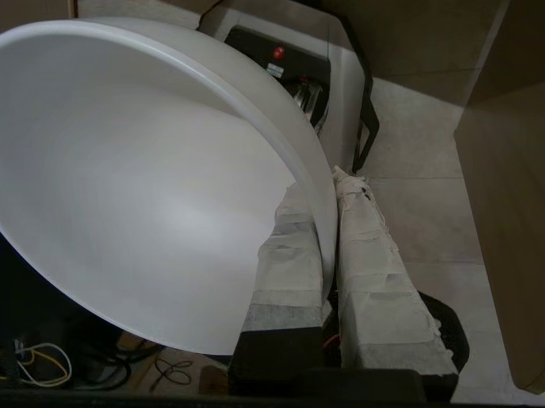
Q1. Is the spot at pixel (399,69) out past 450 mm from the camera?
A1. Yes.

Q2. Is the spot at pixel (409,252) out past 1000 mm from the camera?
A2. Yes.

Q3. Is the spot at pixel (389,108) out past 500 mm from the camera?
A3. Yes.

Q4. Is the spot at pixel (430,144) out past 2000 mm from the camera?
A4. No.

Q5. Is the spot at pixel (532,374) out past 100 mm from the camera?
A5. Yes.

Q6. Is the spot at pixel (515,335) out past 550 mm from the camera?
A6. No.

